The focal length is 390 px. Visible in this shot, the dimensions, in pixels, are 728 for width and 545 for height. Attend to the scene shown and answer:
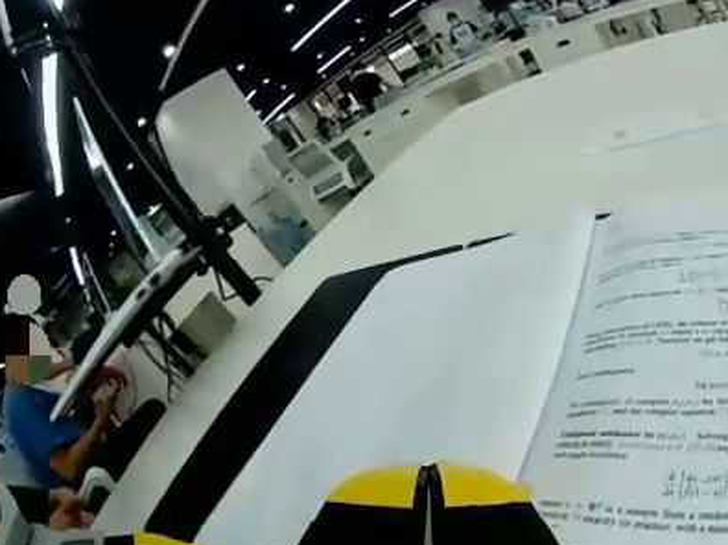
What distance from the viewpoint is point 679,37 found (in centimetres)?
44.8

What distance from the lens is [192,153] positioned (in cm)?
410.1

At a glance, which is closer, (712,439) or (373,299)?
(712,439)

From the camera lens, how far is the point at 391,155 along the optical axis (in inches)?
104.90

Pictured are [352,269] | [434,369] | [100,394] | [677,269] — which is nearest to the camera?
[677,269]

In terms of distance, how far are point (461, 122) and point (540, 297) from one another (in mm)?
665

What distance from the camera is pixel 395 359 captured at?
216 millimetres

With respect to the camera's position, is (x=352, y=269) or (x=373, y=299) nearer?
(x=373, y=299)

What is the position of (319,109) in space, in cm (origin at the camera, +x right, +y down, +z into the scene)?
(-68.0, -231.7, 519.7)

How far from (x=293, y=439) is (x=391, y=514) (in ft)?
0.517

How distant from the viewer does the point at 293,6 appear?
3997mm

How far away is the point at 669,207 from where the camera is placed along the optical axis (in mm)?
155

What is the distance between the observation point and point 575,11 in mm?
2913

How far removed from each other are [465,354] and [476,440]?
5.3 cm

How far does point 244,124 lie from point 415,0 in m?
3.338

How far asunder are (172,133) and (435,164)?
451.8cm

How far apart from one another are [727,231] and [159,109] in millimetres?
5129

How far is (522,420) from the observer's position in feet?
0.409

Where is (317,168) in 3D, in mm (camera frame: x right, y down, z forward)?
(-406, -887, 3236)

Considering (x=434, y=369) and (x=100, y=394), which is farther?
(x=100, y=394)

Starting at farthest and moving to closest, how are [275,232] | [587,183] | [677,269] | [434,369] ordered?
[275,232]
[587,183]
[434,369]
[677,269]

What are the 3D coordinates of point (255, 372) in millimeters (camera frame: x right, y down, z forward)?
(-103, 91, 345)

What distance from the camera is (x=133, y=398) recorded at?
1.418m
